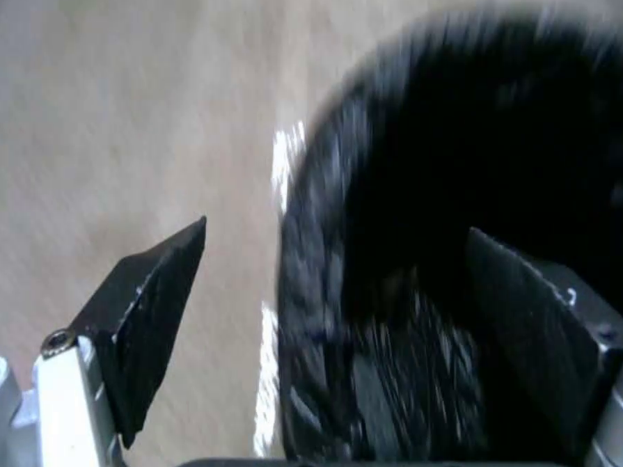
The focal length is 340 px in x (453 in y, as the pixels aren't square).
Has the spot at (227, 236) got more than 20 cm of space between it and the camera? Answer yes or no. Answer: yes
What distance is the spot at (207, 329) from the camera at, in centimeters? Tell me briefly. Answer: Looks like 38.7 cm.
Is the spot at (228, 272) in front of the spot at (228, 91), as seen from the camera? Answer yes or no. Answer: yes
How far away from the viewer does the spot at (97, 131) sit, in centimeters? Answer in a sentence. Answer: It's 45.6 cm away.
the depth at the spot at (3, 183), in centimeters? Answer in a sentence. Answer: It's 41.4 cm away.
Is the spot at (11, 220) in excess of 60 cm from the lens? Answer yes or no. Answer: no
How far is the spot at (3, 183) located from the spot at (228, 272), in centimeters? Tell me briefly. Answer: Roughly 29.1 cm in a straight line.
